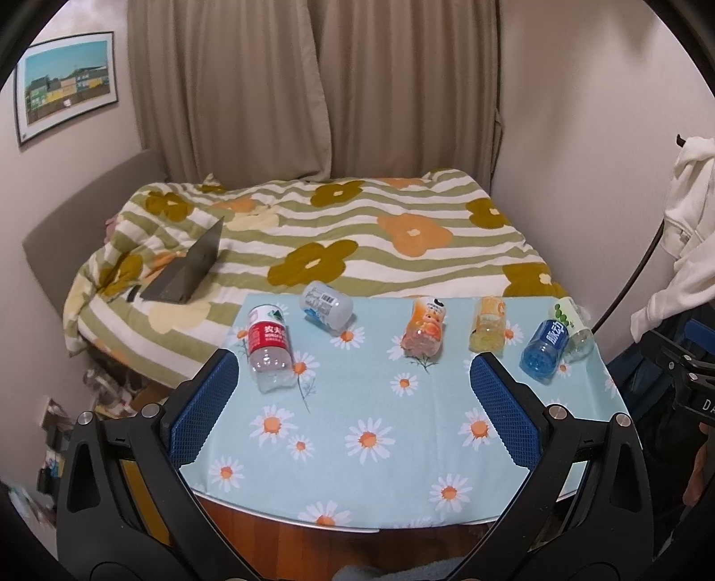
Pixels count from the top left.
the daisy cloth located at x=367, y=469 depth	27.5 centimeters
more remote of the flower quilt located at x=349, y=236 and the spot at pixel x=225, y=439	The flower quilt located at x=349, y=236
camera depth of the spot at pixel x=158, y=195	103.3 centimeters
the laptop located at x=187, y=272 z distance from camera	72.4 centimeters
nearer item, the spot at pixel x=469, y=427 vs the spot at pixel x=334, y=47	The spot at pixel x=469, y=427
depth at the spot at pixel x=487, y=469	25.4 centimeters
